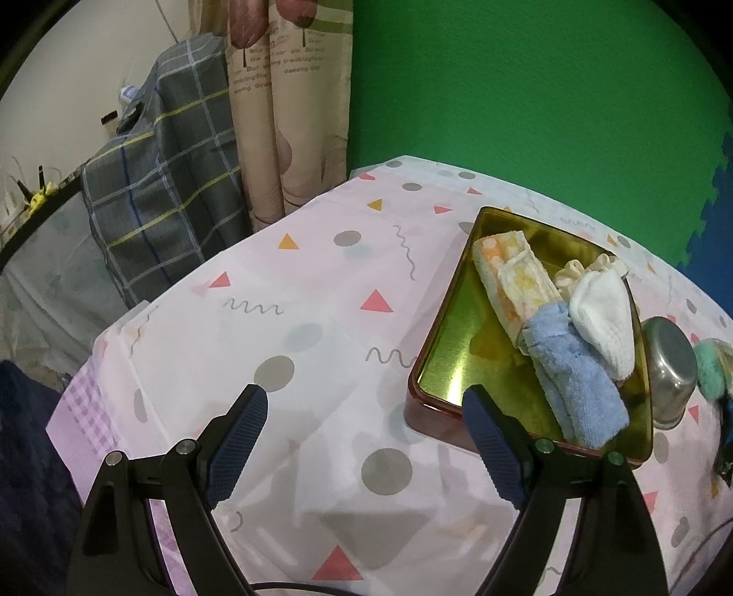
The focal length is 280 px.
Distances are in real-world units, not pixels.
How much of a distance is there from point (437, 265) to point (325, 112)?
0.38 meters

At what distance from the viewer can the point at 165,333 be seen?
229 millimetres

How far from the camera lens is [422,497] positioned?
142 mm

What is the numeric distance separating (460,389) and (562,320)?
0.298 ft

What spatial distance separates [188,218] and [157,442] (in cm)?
52.6

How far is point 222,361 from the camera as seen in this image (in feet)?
0.69

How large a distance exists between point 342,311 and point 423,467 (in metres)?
0.14

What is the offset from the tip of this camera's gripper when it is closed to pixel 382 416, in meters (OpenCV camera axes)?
(0.012, 0.035, 0.050)

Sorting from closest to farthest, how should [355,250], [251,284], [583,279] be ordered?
[583,279]
[251,284]
[355,250]

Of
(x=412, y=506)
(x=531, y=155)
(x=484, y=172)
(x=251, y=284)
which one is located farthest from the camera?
(x=484, y=172)

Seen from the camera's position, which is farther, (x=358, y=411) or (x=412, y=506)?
(x=358, y=411)

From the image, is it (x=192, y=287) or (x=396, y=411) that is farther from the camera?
(x=192, y=287)

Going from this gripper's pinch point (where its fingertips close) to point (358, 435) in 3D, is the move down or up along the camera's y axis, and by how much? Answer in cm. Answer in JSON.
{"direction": "down", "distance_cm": 4.5}

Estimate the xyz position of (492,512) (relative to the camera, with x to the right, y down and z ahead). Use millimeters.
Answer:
(78, 124, 129)

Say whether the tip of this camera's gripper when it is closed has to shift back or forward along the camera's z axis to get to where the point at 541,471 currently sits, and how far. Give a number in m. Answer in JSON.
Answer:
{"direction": "back", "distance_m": 0.074}

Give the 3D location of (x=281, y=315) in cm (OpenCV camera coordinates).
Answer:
(-7.4, 0.3, 24.3)

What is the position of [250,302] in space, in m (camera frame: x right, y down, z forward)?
(-0.110, -0.009, 0.256)

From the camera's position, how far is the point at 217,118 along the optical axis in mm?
502

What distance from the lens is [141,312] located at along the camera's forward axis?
247 millimetres

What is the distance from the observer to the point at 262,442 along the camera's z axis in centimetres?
16.7

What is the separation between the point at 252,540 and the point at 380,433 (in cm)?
11.3

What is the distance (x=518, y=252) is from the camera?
227 millimetres

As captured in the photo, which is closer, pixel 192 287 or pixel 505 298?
pixel 505 298

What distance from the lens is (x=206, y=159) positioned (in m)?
0.53

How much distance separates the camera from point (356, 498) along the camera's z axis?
0.14 meters

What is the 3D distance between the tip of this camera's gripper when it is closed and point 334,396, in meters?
0.07

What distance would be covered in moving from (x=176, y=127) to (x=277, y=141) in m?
0.32
